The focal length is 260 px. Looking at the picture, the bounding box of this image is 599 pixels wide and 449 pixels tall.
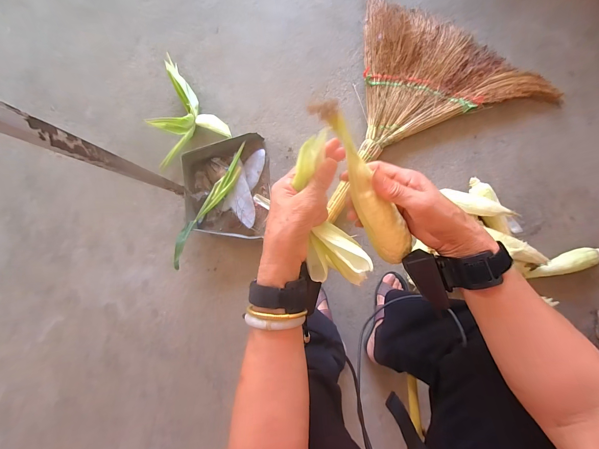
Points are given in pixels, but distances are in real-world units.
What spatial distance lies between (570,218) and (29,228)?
1.646m

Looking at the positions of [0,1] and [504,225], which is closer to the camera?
[504,225]

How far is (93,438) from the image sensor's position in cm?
79.4

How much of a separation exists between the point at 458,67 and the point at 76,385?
4.883 ft

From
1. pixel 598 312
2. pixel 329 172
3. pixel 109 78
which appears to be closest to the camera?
pixel 329 172

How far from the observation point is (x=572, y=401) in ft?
0.810

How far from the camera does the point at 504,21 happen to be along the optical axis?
2.382 ft

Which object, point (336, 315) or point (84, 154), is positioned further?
point (336, 315)

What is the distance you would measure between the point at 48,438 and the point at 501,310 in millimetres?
1271

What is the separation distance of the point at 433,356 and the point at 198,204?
669 millimetres

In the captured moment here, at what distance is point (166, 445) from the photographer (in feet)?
2.647

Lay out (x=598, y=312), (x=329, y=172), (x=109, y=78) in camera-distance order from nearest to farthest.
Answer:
(x=329, y=172) < (x=598, y=312) < (x=109, y=78)

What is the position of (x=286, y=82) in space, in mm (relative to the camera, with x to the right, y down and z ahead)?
(-39, -442, 809)

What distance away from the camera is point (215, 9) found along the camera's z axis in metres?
0.806

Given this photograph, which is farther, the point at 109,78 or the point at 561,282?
the point at 109,78

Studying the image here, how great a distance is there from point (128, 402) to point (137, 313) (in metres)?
0.263

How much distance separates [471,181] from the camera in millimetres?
709

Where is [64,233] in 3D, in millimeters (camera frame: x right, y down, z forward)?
(-768, 30, 849)

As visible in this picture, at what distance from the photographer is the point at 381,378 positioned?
75.2cm

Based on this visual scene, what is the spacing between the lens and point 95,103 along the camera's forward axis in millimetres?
809

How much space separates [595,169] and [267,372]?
991 mm

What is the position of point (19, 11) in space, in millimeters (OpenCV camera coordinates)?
(-879, -669, 814)

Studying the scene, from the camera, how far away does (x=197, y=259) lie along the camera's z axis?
0.817m
